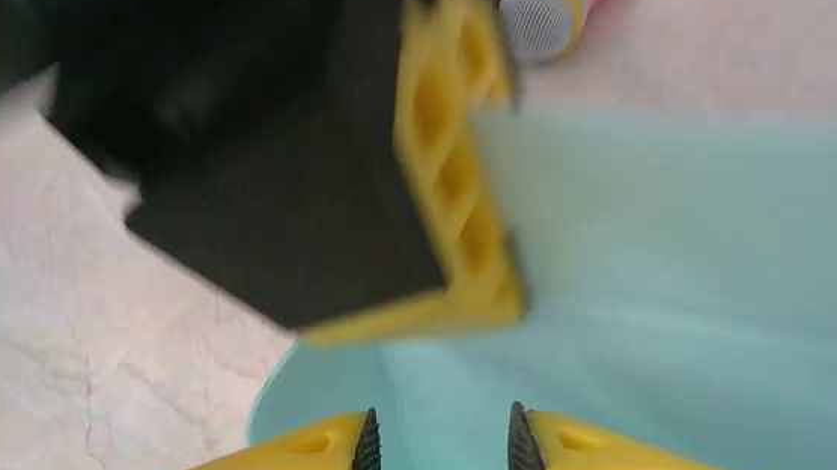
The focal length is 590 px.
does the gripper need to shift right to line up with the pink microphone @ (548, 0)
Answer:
yes
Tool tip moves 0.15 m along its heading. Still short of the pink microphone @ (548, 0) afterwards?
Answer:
yes
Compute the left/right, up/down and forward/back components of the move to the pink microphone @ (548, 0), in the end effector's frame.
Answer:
0.061 m right, 0.036 m up and 0.288 m forward
